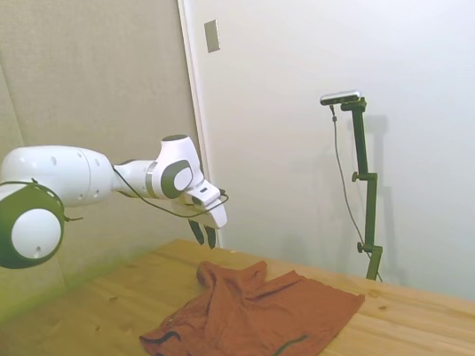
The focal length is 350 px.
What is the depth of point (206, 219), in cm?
95.9
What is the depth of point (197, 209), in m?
0.97
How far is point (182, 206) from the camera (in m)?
1.02
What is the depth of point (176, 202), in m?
1.03
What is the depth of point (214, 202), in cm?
91.9
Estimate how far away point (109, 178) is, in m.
0.65
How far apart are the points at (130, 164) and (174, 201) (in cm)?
20.8
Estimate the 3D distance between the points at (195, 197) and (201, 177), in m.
0.06
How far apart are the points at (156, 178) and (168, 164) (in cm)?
4.4
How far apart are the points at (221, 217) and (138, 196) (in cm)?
22.0
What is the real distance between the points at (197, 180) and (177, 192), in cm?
10.2
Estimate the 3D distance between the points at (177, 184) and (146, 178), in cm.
7.7
